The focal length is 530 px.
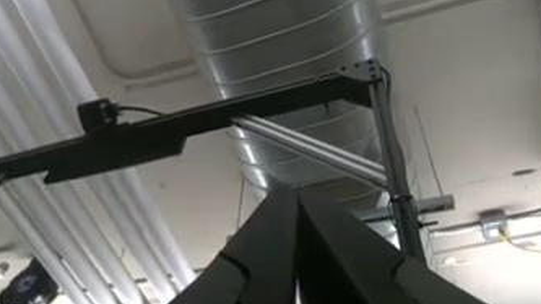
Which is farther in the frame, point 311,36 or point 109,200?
point 109,200

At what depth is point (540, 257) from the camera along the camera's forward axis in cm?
260.5

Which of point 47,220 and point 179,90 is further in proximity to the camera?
point 179,90

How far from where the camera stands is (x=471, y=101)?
221.3 cm

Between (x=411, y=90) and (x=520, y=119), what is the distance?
1.538 feet

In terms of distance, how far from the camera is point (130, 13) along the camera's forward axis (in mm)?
2653

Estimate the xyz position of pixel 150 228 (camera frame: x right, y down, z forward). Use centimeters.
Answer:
(-49.1, 30.8, 216.3)

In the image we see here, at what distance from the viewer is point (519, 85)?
2145 mm

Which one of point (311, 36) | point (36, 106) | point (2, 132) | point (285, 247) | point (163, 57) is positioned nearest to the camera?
point (285, 247)

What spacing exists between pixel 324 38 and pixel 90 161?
1132mm

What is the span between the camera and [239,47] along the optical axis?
6.306 feet

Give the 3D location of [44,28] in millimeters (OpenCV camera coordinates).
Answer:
(-911, -498, 2061)

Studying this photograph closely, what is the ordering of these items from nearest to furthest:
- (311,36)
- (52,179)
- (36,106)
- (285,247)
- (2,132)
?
1. (285,247)
2. (52,179)
3. (311,36)
4. (36,106)
5. (2,132)

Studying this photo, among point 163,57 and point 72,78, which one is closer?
point 72,78

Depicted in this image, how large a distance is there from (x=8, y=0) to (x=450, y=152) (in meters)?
1.981

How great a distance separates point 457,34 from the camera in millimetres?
2067

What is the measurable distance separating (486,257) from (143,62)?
2008 millimetres

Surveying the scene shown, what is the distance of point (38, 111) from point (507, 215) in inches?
86.05

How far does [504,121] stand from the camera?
7.341 ft

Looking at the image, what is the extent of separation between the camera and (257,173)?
7.543ft

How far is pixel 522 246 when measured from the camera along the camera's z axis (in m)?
2.556

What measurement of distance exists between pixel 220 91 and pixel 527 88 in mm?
1247

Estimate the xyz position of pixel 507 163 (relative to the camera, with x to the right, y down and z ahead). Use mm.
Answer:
(1039, 46, 2340)
